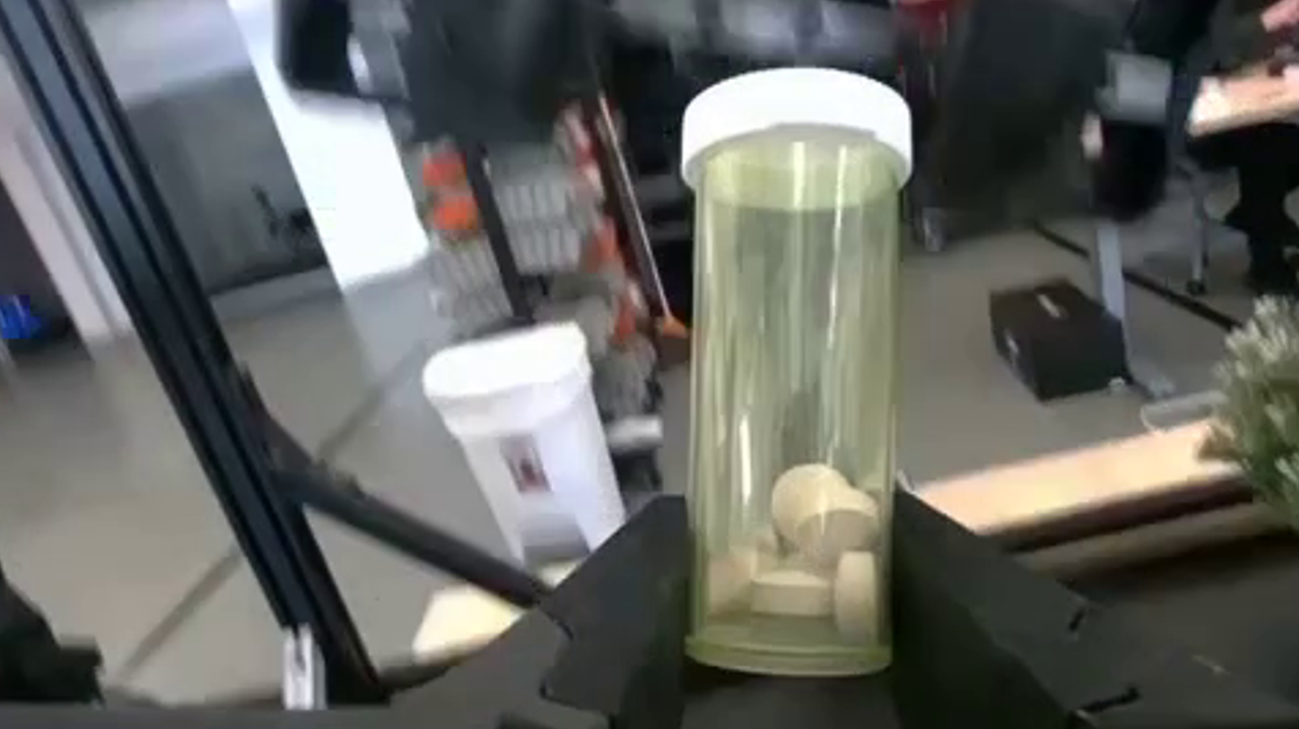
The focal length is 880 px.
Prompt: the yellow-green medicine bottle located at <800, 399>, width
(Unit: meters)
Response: about 0.024 m

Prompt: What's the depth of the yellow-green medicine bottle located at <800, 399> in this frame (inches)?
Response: about 3.9 in

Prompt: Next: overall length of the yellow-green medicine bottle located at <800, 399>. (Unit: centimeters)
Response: about 6.8 cm

